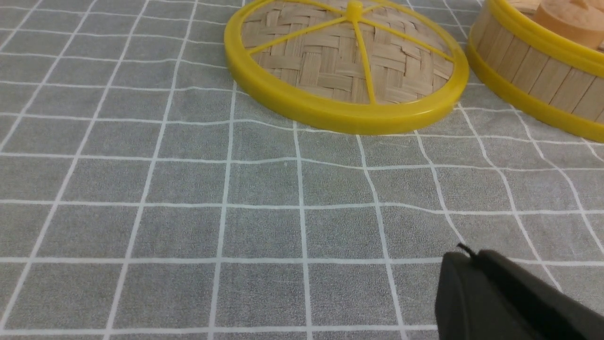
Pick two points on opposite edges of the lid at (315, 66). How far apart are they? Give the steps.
Actual size: about 20.9 cm
Edges: (229, 66), (467, 66)
Size in the image = 467 - 229 = 238 px
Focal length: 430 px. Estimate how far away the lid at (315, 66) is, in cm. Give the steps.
Depth = focal length * actual size / size in the image = 430 * 20.9 / 238 = 37.8 cm
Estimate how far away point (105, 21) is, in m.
0.394
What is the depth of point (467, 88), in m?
0.384
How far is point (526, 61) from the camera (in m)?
0.353
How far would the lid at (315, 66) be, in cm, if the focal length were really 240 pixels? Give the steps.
Depth = focal length * actual size / size in the image = 240 * 20.9 / 238 = 21.1 cm
